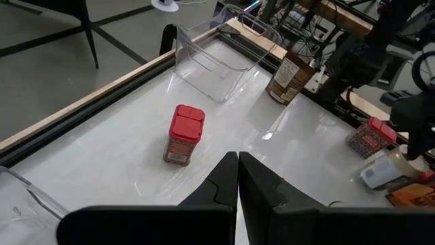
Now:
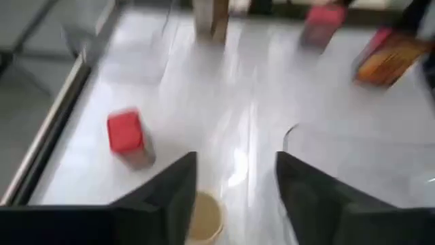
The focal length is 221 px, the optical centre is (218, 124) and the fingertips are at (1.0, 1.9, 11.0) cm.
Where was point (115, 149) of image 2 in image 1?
[172, 131]
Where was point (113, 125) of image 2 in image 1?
[181, 113]
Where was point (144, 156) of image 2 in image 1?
[187, 154]
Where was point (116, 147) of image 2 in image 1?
[174, 131]
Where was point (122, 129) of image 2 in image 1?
[186, 120]
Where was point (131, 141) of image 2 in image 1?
[189, 134]
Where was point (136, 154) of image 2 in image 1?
[182, 147]
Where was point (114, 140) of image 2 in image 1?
[176, 124]
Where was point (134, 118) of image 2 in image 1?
[200, 118]
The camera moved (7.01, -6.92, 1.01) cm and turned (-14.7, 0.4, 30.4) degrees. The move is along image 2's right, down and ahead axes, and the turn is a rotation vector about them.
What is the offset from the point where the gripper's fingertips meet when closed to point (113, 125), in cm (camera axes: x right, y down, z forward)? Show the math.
In image 1: (181, 113)
Lens distortion: small
Corrected for the turn = (181, 113) rotated by (14.7, -0.4, -30.4) degrees = (163, 79)
Shift in x = 163 − 113 = 50 px
Pixels from centre = 163 − 218 = -55 px
Depth = (focal length × move right − pixels from centre × move ahead) / shift = (221 × 7.01 − (-55) × 1.01) / 50 = (1549.21 − (-55.55)) / 50 = 1604.76 / 50 = 32.1 cm
Right of the camera = (x − centre x) × depth / focal length = (113 − 218) × 32.1 / 221 = -15.3 cm
Down from the camera = (y − centre y) × depth / focal length = (125 − 124) × 32.1 / 221 = 0.1 cm
From the fingertips = (right, down, depth) − fingertips = (-15.3, 0.1, 32.1) − (1.0, 1.9, 11.0) = (-16.3, -1.8, 21.1) cm
If I closed now, would that point be between the fingertips? no
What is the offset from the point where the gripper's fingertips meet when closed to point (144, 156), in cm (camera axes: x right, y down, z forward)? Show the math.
In image 1: (187, 154)
Lens distortion: small
Corrected for the turn = (187, 154) rotated by (14.7, -0.4, -30.4) degrees = (190, 112)
Shift in x = 190 − 144 = 46 px
Pixels from centre = 190 − 218 = -28 px
Depth = (focal length × move right − pixels from centre × move ahead) / shift = (221 × 7.01 − (-28) × 1.01) / 46 = (1549.21 − (-28.28)) / 46 = 1577.49 / 46 = 34.3 cm
Right of the camera ≈ -11.6 cm
Down from the camera ≈ 5.1 cm
From the fingertips = (right, down, depth) − fingertips = (-11.6, 5.1, 34.3) − (1.0, 1.9, 11.0) = (-12.6, 3.2, 23.3) cm
If I closed now, would that point be between the fingertips? no
